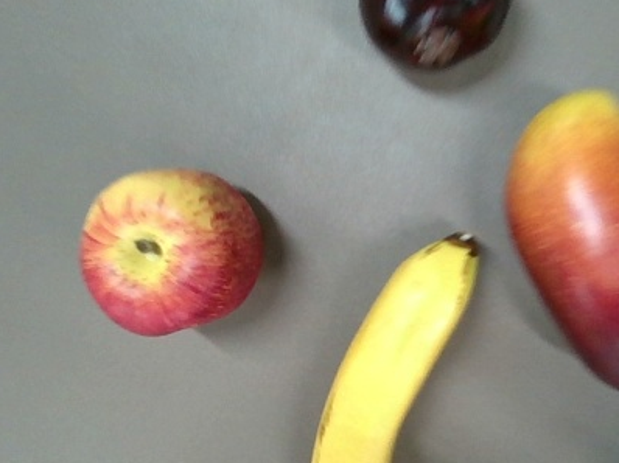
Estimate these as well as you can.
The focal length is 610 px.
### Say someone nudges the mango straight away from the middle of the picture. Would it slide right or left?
right

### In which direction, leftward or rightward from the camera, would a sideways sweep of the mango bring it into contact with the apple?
leftward

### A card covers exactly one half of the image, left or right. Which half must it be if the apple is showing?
right

